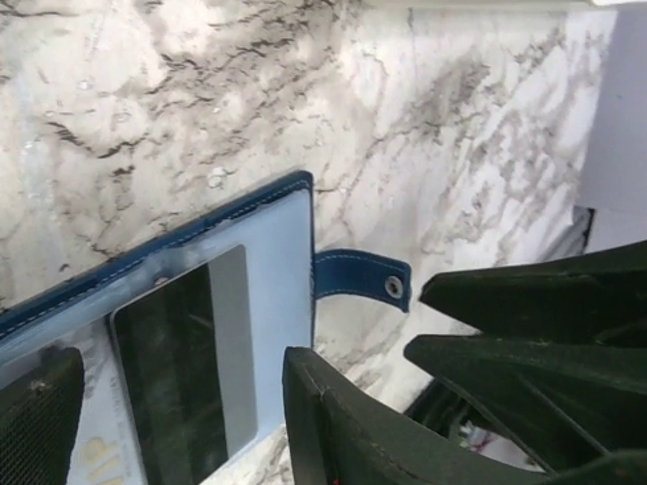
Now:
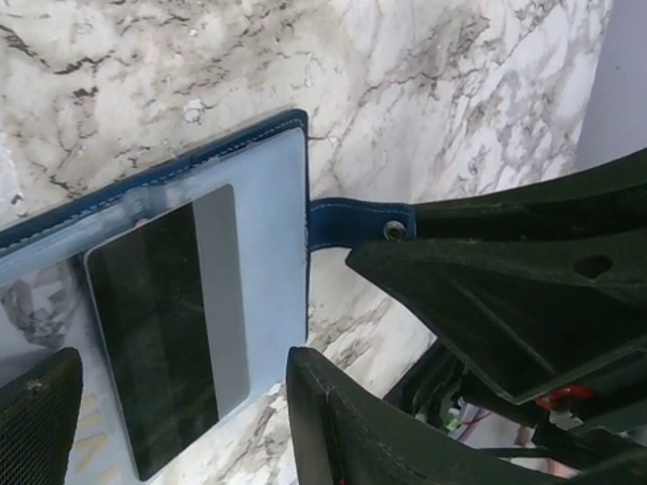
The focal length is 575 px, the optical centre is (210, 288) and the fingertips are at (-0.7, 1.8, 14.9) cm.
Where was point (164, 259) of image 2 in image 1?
[181, 318]
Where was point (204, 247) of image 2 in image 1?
[218, 303]
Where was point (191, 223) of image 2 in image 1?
[206, 283]
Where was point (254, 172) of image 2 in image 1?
[264, 232]
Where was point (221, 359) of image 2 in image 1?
[231, 401]
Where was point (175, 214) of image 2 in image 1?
[192, 274]
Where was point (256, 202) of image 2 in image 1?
[265, 260]
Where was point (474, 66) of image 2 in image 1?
[475, 110]
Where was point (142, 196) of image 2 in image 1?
[162, 257]
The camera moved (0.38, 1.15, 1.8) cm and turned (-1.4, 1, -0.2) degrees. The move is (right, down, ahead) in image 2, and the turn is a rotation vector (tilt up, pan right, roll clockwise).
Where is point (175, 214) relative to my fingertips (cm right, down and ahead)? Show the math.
Match in image 1: (192, 274)
Lens distortion: small
With the camera's turn undone = (192, 274) rotated by (1.4, -1, 0.2) degrees = (182, 260)
Parallax in y = 260 - 214 = 46 px
Pixels from centre = 260 - 288 = -28 px
Depth = (focal length × move down - pixels from centre × move ahead) / parallax = (575 × 1.15 - (-28) × 1.8) / 46 = (661.25 - (-50.4)) / 46 = 711.65 / 46 = 15.5 cm
Right of the camera = (x - centre x) × depth / focal length = (175 - 210) × 15.5 / 575 = -0.9 cm
Down from the camera = (y - centre y) × depth / focal length = (214 - 288) × 15.5 / 575 = -2.0 cm
Offset = (right, down, depth) - fingertips = (-0.9, -2.0, 15.5) - (-0.7, 1.8, 14.9) = (-0.2, -3.8, 0.6) cm
Between the fingers? no
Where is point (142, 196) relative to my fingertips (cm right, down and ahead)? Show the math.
Match in image 1: (162, 257)
Lens distortion: small
With the camera's turn undone = (162, 257) rotated by (1.4, -1, 0.2) degrees = (152, 243)
Parallax in y = 243 - 196 = 47 px
Pixels from centre = 243 - 288 = -45 px
Depth = (focal length × move down - pixels from centre × move ahead) / parallax = (575 × 1.15 - (-45) × 1.8) / 47 = (661.25 - (-81)) / 47 = 742.25 / 47 = 15.8 cm
Right of the camera = (x - centre x) × depth / focal length = (142 - 210) × 15.8 / 575 = -1.9 cm
Down from the camera = (y - centre y) × depth / focal length = (196 - 288) × 15.8 / 575 = -2.5 cm
Offset = (right, down, depth) - fingertips = (-1.9, -2.5, 15.8) - (-0.7, 1.8, 14.9) = (-1.2, -4.3, 0.9) cm
Between the fingers? no
